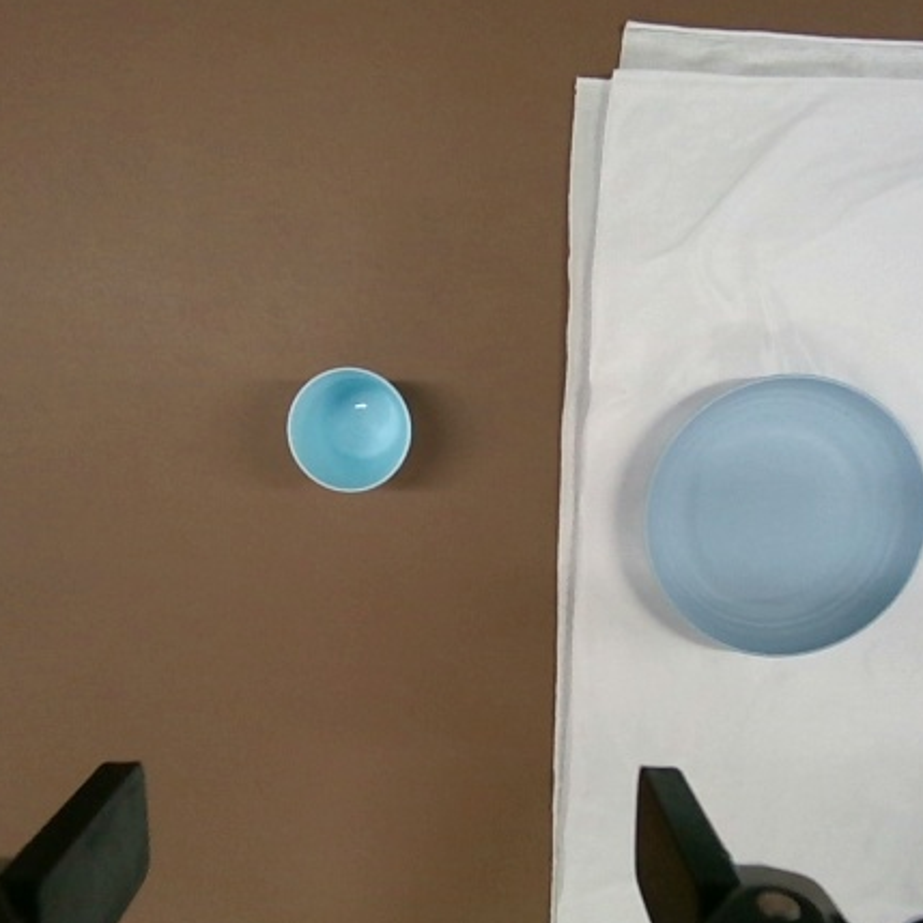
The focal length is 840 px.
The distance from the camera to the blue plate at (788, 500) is 58.6 cm.
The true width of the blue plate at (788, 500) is 19.8 cm.
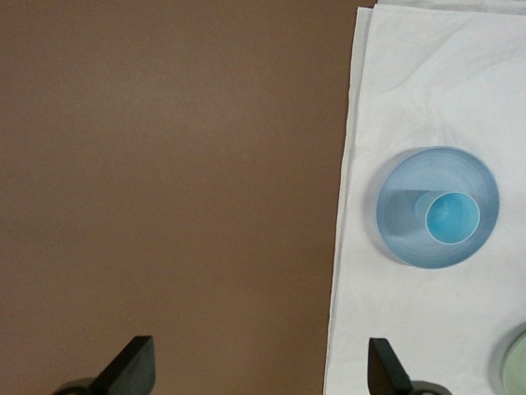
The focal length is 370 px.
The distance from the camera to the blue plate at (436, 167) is 57.8 cm.
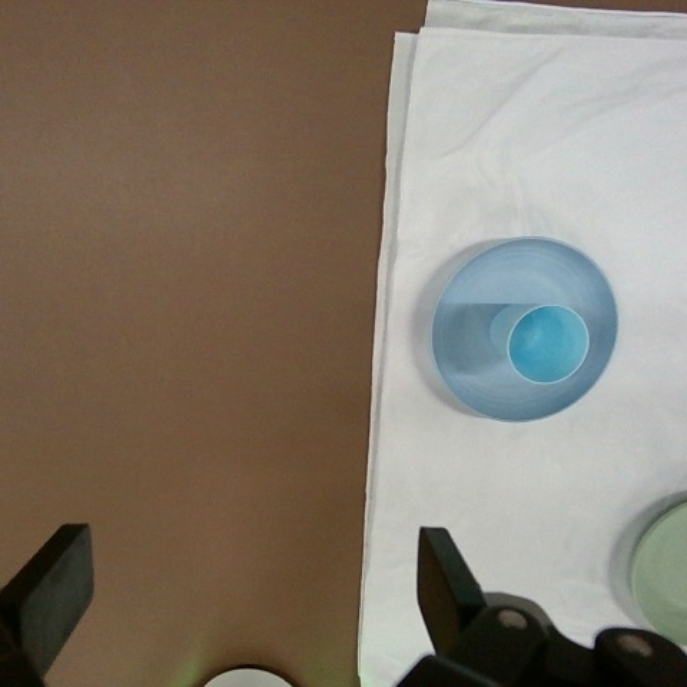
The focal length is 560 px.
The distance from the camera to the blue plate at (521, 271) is 58.5 cm.
